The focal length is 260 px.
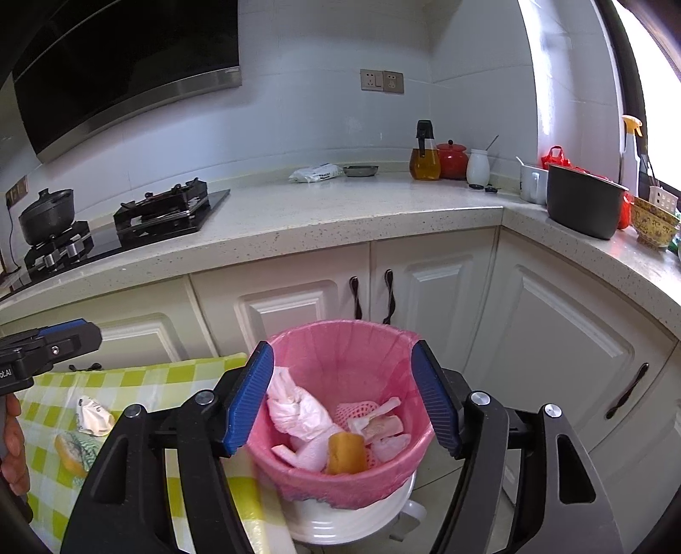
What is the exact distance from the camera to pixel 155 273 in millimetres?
308

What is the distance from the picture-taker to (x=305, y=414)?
0.310 m

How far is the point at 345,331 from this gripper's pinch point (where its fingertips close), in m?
0.249

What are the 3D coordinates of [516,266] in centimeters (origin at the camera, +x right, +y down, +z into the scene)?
(36.0, -3.2, 45.8)

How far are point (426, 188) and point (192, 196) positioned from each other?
550mm

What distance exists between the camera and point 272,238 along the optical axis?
0.340 m

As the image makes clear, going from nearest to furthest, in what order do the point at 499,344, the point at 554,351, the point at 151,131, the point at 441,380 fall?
the point at 441,380, the point at 554,351, the point at 499,344, the point at 151,131

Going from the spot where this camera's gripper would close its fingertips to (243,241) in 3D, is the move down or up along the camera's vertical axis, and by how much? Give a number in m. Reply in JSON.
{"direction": "up", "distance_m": 0.090}

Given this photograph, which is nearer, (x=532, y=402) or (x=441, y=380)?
(x=441, y=380)

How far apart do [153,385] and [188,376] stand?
7.5cm

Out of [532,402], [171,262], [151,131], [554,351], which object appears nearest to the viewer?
[171,262]

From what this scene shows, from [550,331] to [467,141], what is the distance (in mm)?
686

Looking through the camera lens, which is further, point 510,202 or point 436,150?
point 436,150

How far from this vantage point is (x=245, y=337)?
43.5cm

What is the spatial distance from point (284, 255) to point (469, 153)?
748mm

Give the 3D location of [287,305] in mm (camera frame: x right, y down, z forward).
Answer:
(-91, 40, 433)

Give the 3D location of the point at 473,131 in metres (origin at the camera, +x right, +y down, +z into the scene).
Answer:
(0.442, -0.504, 0.695)

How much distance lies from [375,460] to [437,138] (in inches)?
42.32

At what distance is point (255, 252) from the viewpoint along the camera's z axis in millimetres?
342

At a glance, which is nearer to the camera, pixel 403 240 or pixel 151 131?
pixel 403 240

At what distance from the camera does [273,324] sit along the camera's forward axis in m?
0.439

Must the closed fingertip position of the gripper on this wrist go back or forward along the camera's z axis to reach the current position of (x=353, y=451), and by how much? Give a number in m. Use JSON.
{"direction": "forward", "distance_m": 0.148}

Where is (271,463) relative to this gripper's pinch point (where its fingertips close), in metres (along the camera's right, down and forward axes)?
(-0.064, 0.126, 0.058)

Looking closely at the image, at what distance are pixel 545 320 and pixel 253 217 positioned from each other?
0.570 meters

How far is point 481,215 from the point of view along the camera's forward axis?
1.390 ft

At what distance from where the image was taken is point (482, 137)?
2.192ft

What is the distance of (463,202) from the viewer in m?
0.448
